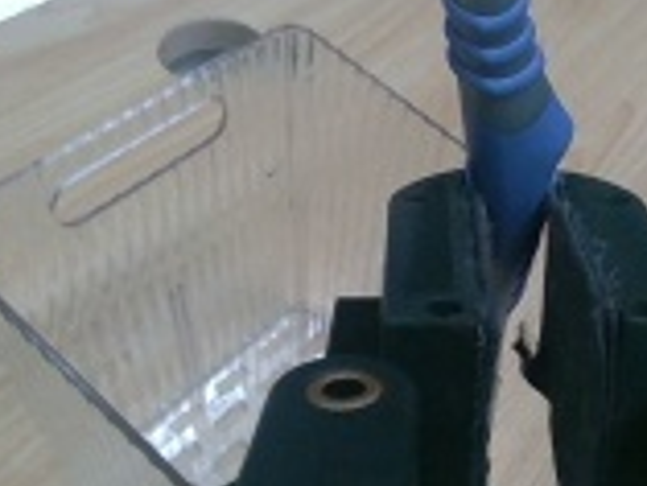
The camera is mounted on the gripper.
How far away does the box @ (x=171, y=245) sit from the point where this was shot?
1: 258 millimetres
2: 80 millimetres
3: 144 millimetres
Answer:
1
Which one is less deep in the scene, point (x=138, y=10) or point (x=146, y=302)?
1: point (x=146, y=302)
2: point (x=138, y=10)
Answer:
1
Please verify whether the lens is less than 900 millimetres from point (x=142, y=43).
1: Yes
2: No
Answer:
1
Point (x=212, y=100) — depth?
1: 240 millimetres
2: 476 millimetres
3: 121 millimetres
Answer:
1
